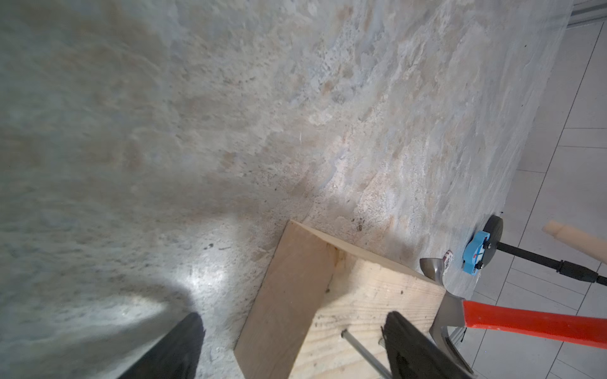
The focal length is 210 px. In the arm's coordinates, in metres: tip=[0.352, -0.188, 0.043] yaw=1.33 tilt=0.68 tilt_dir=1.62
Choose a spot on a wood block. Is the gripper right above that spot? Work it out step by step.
Wood block: pixel (332, 287)
Going straight down, the gripper lands at: (294, 318)
Offset right in the image ≈ 0.011 m
Offset up in the image ≈ 0.016 m
Image right, in the arm's axes = (cos(yaw), sin(yaw)) = (cos(1.33), sin(1.33)) = (0.238, 0.971)
Image up, in the arm's axes = (-sin(yaw), cos(yaw)) = (-0.971, 0.238)
Move = offset right * image right + offset up * image up = 0.011 * (0.238, 0.971) + 0.016 * (-0.971, 0.238) = (-0.013, 0.014) m
Target = tip + move = (0.352, -0.188) + (-0.013, 0.014) = (0.339, -0.174) m
Distance to move = sqrt((-0.013)^2 + 0.014^2) = 0.019 m
Lined up (within 0.02 m)? 0.019 < 0.02, so yes
